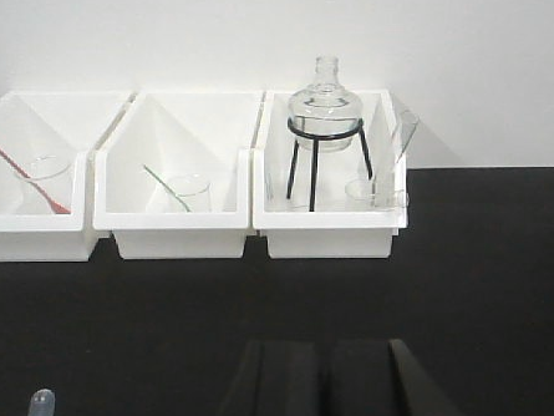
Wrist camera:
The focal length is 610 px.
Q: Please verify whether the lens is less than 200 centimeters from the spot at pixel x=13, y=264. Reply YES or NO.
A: YES.
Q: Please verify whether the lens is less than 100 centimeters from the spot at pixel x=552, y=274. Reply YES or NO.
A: YES.
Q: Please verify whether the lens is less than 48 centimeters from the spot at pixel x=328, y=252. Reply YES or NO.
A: NO.
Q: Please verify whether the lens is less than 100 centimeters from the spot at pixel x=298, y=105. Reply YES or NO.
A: YES.
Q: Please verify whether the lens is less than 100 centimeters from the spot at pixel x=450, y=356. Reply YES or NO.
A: YES.
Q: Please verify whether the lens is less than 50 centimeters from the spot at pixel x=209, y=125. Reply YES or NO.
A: NO.
